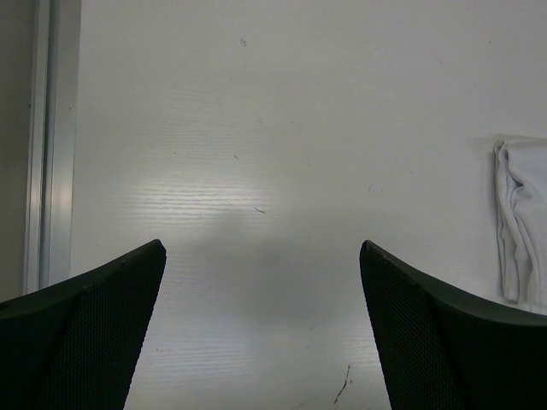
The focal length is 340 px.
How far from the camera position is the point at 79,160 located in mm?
311

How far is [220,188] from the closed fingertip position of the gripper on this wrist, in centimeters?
18.6

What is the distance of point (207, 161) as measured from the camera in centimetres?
32.6

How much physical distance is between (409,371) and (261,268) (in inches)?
9.53

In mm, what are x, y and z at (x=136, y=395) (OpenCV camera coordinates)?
(-128, 176, 311)

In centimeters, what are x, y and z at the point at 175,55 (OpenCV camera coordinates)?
(-9.5, -14.9, 32.5)

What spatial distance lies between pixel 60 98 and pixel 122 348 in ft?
0.968

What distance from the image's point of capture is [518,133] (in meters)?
0.371

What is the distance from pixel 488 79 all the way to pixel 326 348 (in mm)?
341

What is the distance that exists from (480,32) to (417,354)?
0.414m

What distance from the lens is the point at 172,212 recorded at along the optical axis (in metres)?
0.320

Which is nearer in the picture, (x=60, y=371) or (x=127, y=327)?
(x=60, y=371)

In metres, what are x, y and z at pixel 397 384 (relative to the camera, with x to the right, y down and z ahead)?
(0.038, 0.054, 0.103)

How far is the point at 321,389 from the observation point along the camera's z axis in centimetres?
33.4

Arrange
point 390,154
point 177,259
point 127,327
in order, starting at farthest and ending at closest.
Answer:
point 390,154, point 177,259, point 127,327

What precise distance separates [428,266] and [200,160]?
10.21 inches

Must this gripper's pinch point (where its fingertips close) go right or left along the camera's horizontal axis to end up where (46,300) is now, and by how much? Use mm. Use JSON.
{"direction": "left", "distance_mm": 50}

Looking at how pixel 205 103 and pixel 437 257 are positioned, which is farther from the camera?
pixel 437 257

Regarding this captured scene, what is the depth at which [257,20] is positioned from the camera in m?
0.336

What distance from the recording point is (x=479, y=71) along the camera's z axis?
14.48 inches

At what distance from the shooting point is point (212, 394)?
12.59 inches

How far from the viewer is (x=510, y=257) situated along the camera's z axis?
1.188 feet

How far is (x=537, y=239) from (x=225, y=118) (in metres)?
0.348

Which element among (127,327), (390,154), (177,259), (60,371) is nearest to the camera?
(60,371)

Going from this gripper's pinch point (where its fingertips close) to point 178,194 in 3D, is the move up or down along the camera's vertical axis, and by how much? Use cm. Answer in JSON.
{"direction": "up", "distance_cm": 3.0}

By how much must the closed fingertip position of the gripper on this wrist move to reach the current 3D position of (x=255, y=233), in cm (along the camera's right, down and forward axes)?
(-1.2, 0.8, 18.0)

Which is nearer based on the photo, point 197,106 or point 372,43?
point 197,106
